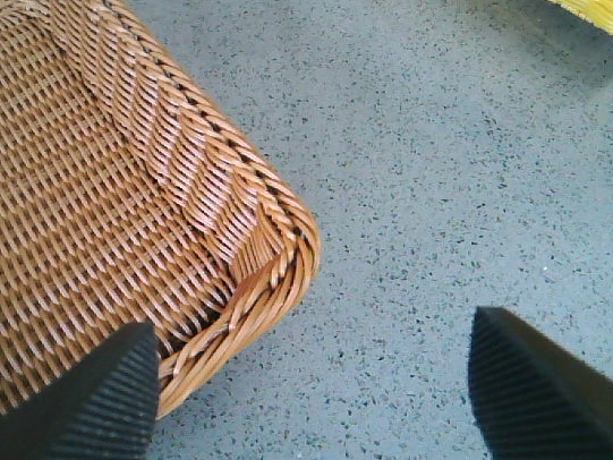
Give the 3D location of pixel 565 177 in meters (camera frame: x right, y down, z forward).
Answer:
(0.146, -0.030, 0.307)

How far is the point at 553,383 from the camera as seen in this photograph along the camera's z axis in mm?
81

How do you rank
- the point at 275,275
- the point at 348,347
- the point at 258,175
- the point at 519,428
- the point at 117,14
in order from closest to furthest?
the point at 519,428 → the point at 275,275 → the point at 258,175 → the point at 348,347 → the point at 117,14

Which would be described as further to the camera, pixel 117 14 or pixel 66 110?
pixel 66 110

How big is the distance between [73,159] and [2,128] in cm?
5.2

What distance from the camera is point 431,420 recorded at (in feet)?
0.836

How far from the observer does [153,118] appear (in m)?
0.296

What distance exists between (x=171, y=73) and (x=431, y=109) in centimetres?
15.7

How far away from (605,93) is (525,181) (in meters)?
0.084

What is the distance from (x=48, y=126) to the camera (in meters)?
0.336

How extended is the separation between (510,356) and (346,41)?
316 millimetres

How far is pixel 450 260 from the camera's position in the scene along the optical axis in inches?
11.48

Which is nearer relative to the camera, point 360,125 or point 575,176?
point 575,176

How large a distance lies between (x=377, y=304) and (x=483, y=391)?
178 mm

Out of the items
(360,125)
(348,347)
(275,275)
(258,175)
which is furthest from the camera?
(360,125)

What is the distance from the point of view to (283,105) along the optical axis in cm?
34.8

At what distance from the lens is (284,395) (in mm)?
265

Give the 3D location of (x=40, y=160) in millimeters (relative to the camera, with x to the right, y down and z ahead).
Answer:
(-150, -40, 322)

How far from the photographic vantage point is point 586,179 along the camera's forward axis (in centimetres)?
30.6

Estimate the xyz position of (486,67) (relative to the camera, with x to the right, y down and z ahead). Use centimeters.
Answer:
(11.6, -10.5, 35.1)

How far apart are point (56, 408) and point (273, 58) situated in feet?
1.046

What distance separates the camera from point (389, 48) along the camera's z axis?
0.366 m

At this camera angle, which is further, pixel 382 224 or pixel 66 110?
pixel 66 110
